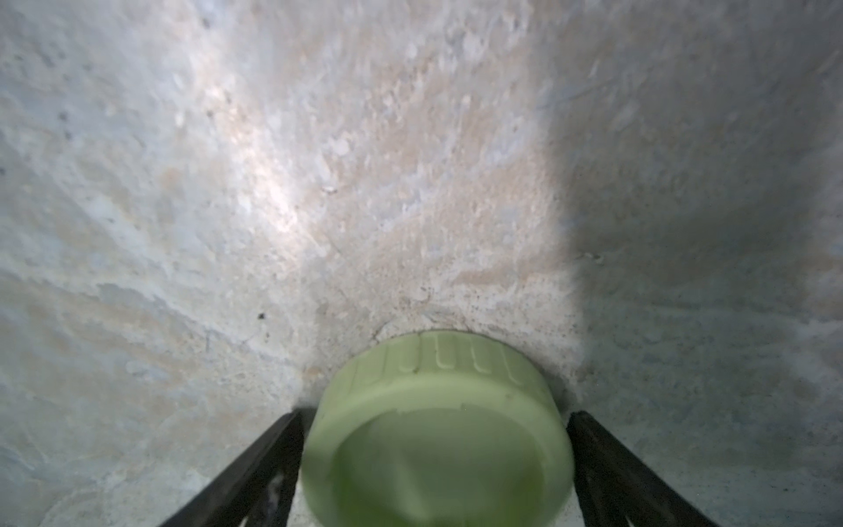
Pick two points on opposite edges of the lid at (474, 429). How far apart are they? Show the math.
Real span ~ 6.4 cm
Edges: (311, 429), (564, 429)
Apparent span = 564 - 311 = 253 px
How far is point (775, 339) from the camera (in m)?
0.094
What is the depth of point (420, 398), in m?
0.070
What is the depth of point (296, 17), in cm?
6.1
